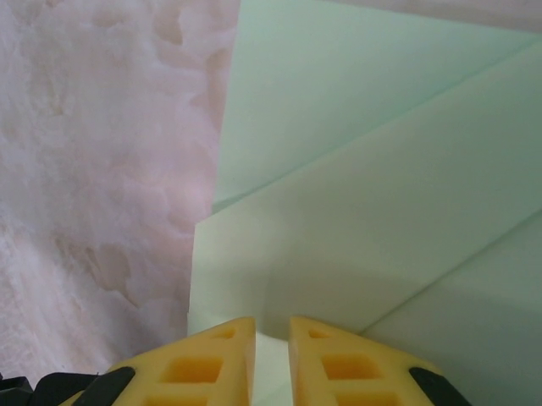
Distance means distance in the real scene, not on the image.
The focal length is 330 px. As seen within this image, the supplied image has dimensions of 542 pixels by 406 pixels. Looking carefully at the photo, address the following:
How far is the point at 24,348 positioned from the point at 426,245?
32.9 centimetres

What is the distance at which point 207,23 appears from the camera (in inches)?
3.50

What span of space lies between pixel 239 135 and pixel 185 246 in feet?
0.15

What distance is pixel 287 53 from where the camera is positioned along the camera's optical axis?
7.7 cm

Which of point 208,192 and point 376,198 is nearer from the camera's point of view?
point 376,198

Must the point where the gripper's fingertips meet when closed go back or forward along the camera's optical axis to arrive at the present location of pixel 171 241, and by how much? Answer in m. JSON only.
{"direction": "forward", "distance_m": 0.026}

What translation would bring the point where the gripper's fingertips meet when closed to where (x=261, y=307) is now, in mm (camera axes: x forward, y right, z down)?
(1, -3, -7)

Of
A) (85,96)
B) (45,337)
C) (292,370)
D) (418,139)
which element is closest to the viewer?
(418,139)

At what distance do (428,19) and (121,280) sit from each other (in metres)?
0.15

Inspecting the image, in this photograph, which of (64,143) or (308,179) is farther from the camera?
(64,143)

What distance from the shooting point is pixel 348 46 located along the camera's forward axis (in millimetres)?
68

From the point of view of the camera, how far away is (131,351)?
6.17 inches

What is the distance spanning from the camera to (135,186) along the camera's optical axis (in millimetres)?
125

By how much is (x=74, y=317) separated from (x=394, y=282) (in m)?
0.19

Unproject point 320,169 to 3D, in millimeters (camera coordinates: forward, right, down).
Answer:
(76, 11, -8)

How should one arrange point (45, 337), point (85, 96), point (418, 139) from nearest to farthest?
point (418, 139) → point (85, 96) → point (45, 337)

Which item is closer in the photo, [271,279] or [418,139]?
[418,139]

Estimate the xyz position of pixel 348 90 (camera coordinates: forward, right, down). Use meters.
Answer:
(0.070, 0.016, -0.024)

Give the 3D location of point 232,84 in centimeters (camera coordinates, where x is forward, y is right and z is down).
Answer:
(8.8, -1.0, -3.2)

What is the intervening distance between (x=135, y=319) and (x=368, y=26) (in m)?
0.14

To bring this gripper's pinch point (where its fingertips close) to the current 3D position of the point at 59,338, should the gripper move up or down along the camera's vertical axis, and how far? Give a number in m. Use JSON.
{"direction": "down", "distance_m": 0.051}

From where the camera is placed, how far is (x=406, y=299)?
0.07 meters

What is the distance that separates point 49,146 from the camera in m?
0.16

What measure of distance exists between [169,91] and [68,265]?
13.0cm

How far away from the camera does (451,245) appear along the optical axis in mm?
63

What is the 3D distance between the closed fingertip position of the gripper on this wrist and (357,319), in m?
0.03

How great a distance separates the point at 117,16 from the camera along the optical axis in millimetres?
111
